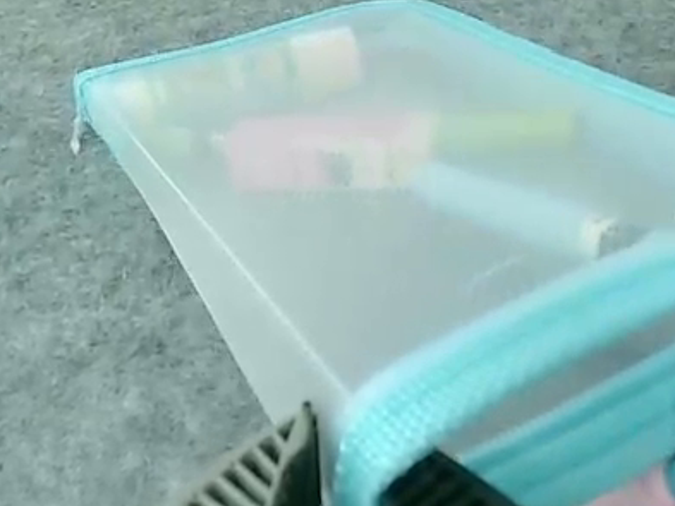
Looking at this photo, what's the depth of pixel (196,177)?
=> Roughly 21.6cm.
Which one's nearer, pixel (217,12) or pixel (607,330)?
=> Pixel (607,330) is the nearer one.
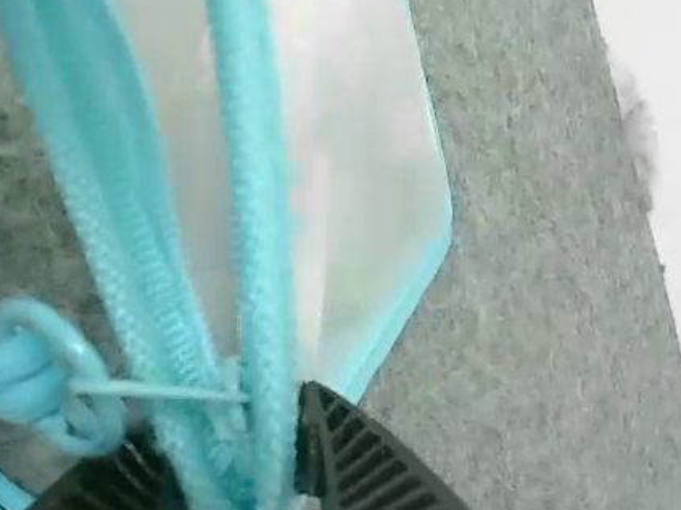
Looking at this photo, what's the depth of pixel (499,134)?
=> Roughly 33.9cm.
Which one's nearer, pixel (163,509) or pixel (593,115)?
=> Pixel (163,509) is the nearer one.
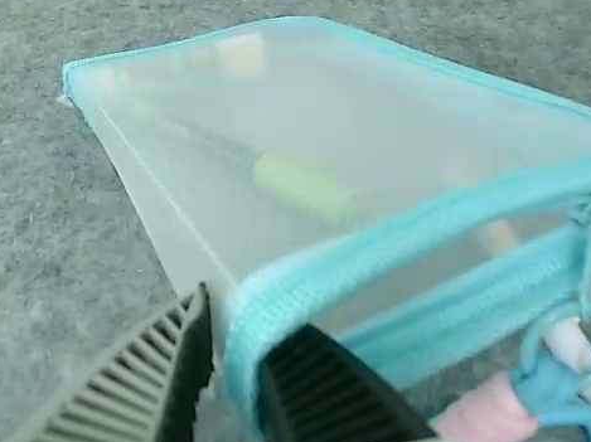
Looking at this photo, what's the depth of the green grip at (301,184)?
=> Roughly 19.7cm.
Which one's nearer, pixel (272,5) or pixel (54,246)?
=> Pixel (54,246) is the nearer one.
